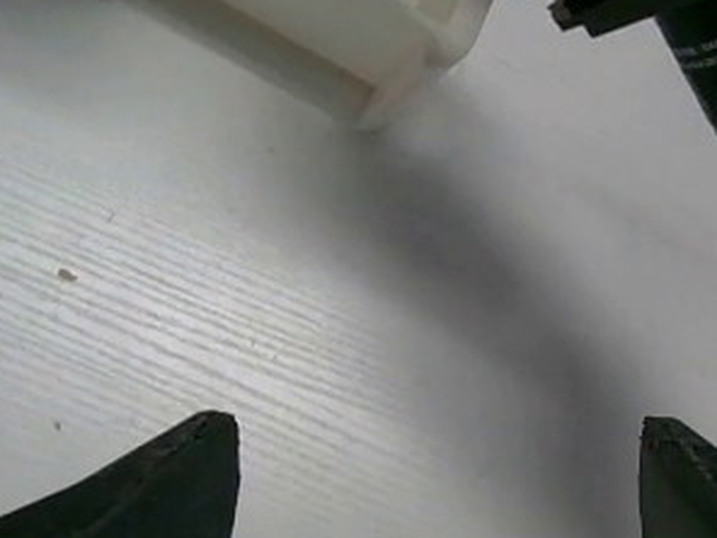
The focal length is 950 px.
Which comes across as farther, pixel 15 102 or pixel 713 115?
pixel 15 102

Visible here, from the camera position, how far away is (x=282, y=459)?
398 mm

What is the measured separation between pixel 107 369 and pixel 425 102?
0.192 m

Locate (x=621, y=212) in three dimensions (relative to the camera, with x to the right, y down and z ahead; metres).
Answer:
(0.138, -0.030, 0.491)

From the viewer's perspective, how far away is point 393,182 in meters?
0.444

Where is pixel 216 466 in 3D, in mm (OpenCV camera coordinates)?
(-20, 29, 141)

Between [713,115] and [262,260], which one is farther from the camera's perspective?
[262,260]

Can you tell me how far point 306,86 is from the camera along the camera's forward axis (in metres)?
0.439

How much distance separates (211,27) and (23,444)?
19.1 centimetres

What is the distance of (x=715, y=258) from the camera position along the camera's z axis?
50.8 centimetres

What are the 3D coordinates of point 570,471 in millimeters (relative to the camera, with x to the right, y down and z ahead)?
(103, 98, 446)

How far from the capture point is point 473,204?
1.502 feet

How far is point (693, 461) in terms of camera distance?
0.374ft

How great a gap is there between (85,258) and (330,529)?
5.82 inches

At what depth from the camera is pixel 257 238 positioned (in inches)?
16.35

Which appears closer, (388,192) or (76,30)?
(76,30)

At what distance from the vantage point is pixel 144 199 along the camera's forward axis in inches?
15.80

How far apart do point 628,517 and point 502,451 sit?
0.078 meters

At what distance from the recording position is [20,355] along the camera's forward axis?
1.218ft

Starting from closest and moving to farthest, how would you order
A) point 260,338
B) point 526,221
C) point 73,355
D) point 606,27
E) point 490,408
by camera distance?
point 606,27
point 73,355
point 260,338
point 490,408
point 526,221

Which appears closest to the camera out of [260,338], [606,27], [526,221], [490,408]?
[606,27]

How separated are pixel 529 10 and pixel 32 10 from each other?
0.785ft

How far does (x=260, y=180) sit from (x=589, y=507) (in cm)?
21.8
